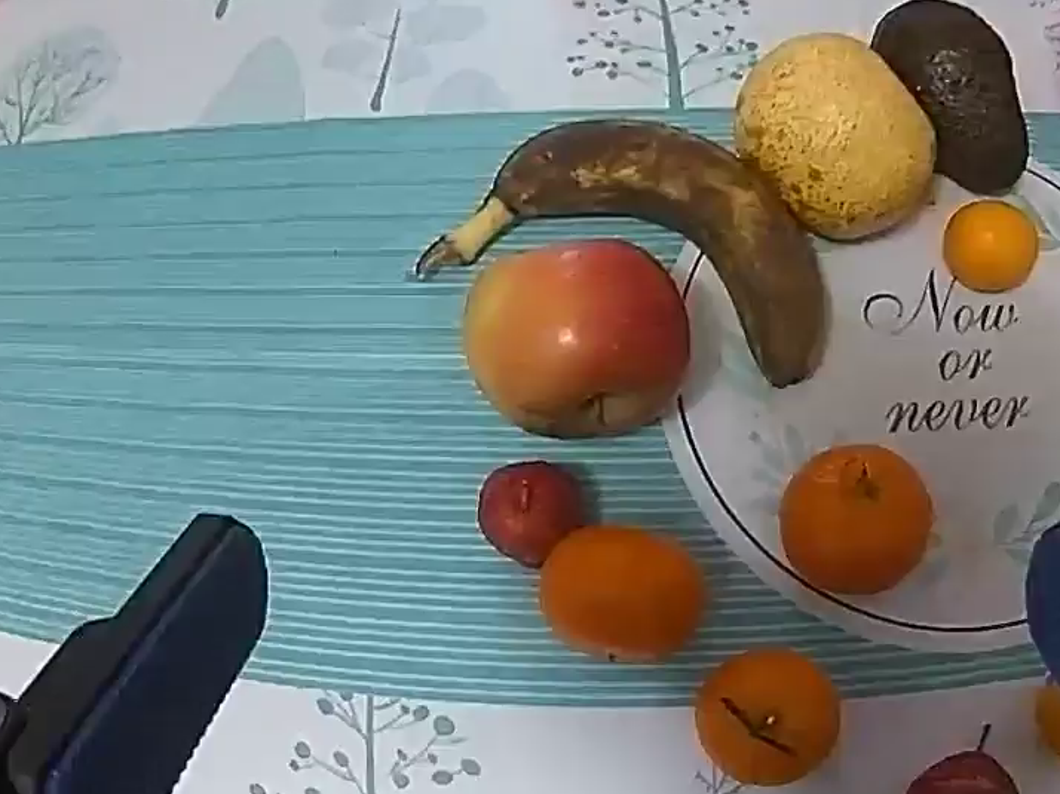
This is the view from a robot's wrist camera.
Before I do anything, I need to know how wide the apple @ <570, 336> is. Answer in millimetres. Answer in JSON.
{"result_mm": 67}
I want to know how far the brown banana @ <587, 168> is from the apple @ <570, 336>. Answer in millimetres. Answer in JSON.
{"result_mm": 88}
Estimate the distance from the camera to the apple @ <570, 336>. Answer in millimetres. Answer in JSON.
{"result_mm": 256}
